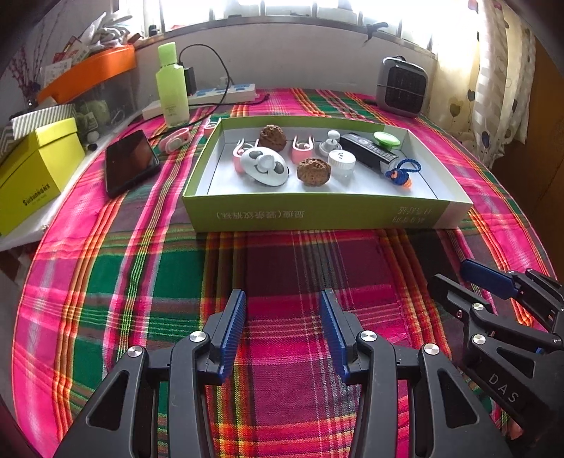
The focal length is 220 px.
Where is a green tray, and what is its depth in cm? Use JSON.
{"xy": [317, 214], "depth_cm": 14.5}
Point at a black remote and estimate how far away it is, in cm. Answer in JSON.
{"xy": [368, 151], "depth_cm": 19.9}
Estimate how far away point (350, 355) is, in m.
0.070
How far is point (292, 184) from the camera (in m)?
0.192
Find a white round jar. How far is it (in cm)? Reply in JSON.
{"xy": [341, 162], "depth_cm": 18.6}
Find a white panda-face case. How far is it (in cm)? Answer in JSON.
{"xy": [264, 165], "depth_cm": 17.5}
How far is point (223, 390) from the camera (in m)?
0.093
